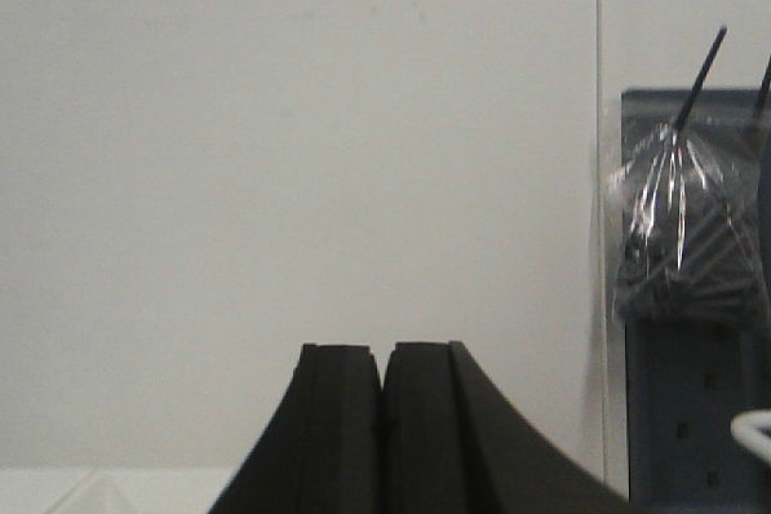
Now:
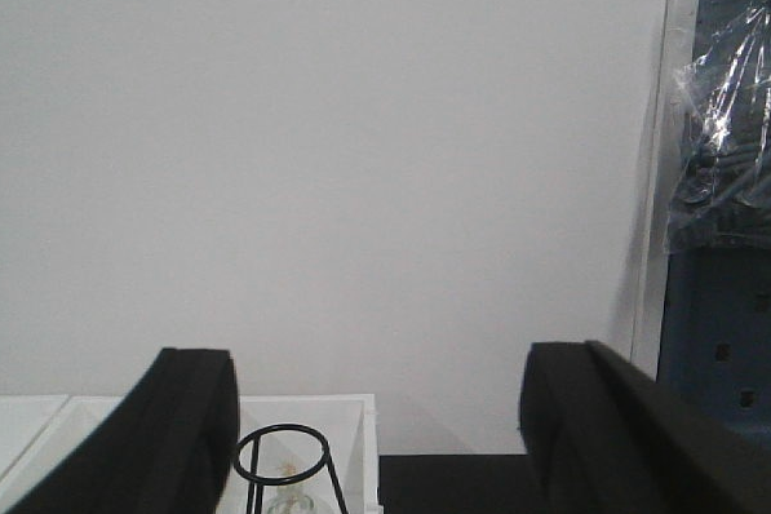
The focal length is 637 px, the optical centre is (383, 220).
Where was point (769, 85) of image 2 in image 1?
[681, 187]
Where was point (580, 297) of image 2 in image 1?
[551, 377]
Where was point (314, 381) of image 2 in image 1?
hidden
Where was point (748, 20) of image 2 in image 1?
[660, 138]
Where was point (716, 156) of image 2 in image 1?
[645, 240]
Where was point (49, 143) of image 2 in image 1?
[98, 240]
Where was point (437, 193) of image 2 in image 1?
[420, 281]
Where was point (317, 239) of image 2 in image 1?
[317, 323]
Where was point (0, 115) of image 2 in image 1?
[61, 217]
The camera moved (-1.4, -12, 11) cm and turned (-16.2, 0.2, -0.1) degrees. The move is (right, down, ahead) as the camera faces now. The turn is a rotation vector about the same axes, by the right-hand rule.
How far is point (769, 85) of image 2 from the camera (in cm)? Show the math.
Match in image 1: (681, 187)
Lens distortion: small
Corrected for the turn = (681, 187) rotated by (16.2, -0.2, 0.1) degrees = (695, -1)
Parallax in y = -1 − 85 = -86 px
Pixels from centre = -1 − 220 = -221 px
Depth = (focal length × move down − pixels from centre × move ahead) ÷ parallax = (637 × (-12) − (-221) × 11) ÷ (-86) = (-7644 − (-2431)) ÷ (-86) = -5213 ÷ (-86) = 60.6 cm
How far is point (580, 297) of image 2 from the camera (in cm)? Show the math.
Match in image 1: (551, 377)
Lens distortion: small
Corrected for the turn = (551, 377) rotated by (16.2, -0.2, 0.1) degrees = (544, 194)
Parallax in y = 194 − 297 = -103 px
Pixels from centre = 194 − 220 = -26 px
Depth = (focal length × move down − pixels from centre × move ahead) ÷ parallax = (637 × (-12) − (-26) × 11) ÷ (-103) = (-7644 − (-286)) ÷ (-103) = -7358 ÷ (-103) = 71.4 cm
